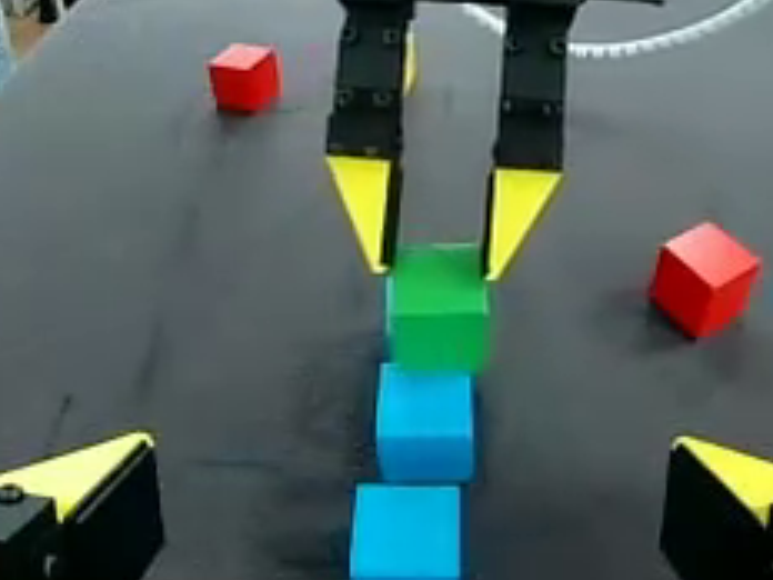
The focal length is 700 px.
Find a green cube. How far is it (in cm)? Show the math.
Position in the image: (438, 291)
Edge pixels: (438, 248), (438, 368)
Size in the image = 368 - 248 = 120 px
Physical size ≈ 3.9 cm
Depth = focal length × physical size / size in the image = 700 × 3.9 / 120 = 22.8 cm
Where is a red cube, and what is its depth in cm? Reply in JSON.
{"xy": [704, 278], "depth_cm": 25.0}
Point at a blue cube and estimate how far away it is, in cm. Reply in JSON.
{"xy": [411, 528], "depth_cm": 18.3}
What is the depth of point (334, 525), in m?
0.214
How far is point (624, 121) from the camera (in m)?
0.389
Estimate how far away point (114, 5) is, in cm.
58.5
